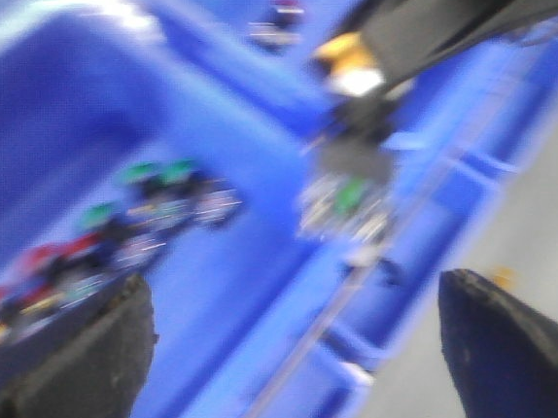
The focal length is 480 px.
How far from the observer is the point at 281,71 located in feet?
1.231

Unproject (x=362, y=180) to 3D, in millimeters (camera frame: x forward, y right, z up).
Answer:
(196, 34, 12)

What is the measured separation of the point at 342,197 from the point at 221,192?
0.284m

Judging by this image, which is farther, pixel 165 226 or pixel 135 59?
pixel 165 226

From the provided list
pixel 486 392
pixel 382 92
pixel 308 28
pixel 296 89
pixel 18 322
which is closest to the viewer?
pixel 486 392

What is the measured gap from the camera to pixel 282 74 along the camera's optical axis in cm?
37.3

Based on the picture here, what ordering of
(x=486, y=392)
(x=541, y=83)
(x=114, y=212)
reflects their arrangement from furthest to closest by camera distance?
(x=541, y=83)
(x=114, y=212)
(x=486, y=392)

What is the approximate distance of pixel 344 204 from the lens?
201mm

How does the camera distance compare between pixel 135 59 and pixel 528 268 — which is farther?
pixel 528 268

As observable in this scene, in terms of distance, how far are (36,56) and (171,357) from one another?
0.287 meters

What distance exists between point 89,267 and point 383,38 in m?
0.340

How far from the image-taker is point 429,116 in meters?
0.358

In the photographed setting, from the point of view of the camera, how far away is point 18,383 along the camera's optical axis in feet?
0.214

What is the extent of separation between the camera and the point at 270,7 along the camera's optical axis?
619mm

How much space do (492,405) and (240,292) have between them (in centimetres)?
38.4

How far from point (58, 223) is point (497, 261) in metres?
1.165

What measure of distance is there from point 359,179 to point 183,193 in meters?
0.308

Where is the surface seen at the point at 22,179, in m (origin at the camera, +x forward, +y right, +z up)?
(0.482, -0.253, 0.030)

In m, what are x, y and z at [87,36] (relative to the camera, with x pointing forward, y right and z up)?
(0.427, -0.170, 0.153)

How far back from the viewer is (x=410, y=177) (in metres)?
0.361

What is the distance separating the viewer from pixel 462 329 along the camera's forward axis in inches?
3.73

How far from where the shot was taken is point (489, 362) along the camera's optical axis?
0.085 m

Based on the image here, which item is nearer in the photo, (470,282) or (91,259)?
(470,282)
